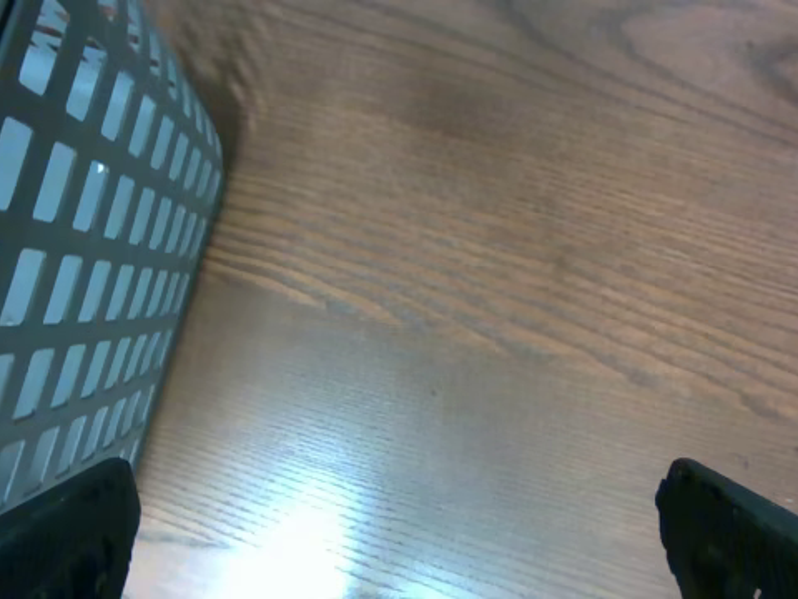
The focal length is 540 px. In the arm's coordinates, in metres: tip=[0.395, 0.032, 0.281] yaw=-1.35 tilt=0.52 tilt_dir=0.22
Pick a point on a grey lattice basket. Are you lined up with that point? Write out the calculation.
Grey lattice basket: pixel (40, 210)
Where the gripper would land: (390, 374)
Error right in the picture ~ -0.120 m
Error up in the picture ~ 0.070 m
Picture right, in the arm's axes = (cos(yaw), sin(yaw)) = (cos(-1.35), sin(-1.35)) = (0.219, -0.976)
Picture up, in the arm's axes = (-sin(yaw), cos(yaw)) = (0.976, 0.219)
Move = error right * picture right + error up * picture up = -0.120 * (0.219, -0.976) + 0.070 * (0.976, 0.219) = (0.042, 0.132) m
Goal = tip + move = (0.395, 0.032) + (0.042, 0.132) = (0.437, 0.164) m
Length of the move = sqrt(0.042**2 + 0.132**2) = 0.139 m
Lined up (within 0.02 m)? 0.139 >= 0.02, so no
